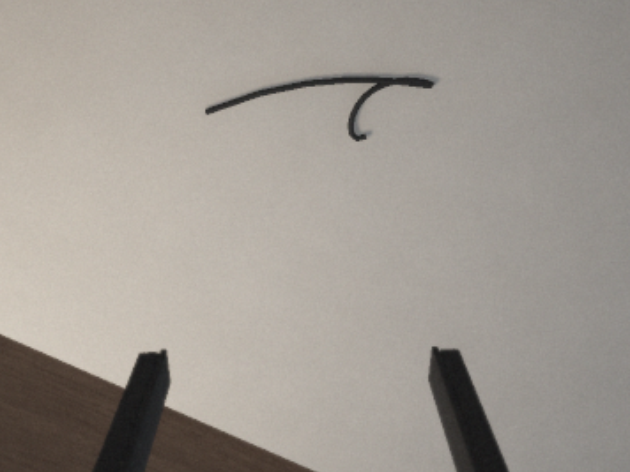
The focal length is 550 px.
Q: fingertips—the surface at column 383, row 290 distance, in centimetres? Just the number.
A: 33.1
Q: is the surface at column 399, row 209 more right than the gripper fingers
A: yes
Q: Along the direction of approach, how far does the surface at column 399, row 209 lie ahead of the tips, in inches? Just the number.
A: 10.9
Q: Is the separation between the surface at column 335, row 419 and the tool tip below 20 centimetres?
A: no
